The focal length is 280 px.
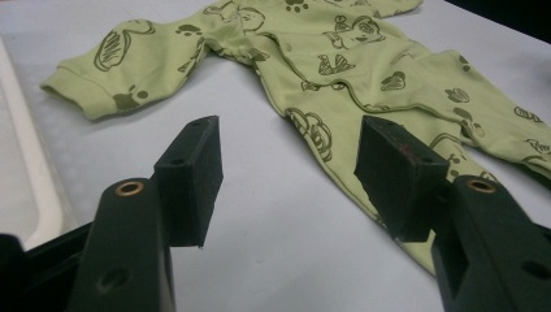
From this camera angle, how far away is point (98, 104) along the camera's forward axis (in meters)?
0.201

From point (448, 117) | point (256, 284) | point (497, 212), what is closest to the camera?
point (497, 212)

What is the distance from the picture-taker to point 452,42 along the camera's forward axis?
15.68 inches

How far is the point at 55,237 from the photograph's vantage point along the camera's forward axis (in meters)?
0.071

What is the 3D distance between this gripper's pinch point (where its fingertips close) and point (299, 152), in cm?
11.2

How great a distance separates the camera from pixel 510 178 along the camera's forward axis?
0.765 feet

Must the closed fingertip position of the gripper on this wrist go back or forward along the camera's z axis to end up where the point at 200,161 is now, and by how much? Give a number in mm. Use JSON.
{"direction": "back", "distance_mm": 24}

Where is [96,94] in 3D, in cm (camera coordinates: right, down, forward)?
(-13.3, -4.6, 20.8)

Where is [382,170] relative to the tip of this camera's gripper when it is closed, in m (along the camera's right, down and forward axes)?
(0.031, 0.010, -0.013)

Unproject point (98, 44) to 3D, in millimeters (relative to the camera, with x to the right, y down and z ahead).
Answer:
(-158, -99, 249)

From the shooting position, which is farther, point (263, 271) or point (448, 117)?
point (448, 117)

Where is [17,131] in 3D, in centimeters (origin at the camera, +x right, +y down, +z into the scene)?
(-9.2, -0.9, 10.0)

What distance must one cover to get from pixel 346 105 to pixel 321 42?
0.108 metres

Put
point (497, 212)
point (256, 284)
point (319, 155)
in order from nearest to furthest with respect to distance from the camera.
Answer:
point (497, 212)
point (256, 284)
point (319, 155)

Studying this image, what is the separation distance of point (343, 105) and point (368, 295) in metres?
0.150

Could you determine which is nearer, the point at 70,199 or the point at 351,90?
the point at 70,199

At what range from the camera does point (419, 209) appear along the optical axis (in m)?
0.081

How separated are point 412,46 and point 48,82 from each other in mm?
383

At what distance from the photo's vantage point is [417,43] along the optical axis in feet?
1.184

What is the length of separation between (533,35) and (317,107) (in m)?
0.486

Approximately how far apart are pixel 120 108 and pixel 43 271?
0.547ft

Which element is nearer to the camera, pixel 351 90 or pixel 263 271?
pixel 263 271

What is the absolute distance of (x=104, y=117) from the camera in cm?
21.3

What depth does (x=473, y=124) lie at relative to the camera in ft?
0.809

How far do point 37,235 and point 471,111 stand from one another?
0.338 meters

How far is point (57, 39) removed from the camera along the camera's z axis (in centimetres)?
26.9

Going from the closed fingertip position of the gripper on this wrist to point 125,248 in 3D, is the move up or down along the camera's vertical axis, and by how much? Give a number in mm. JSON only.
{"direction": "down", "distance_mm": 23}
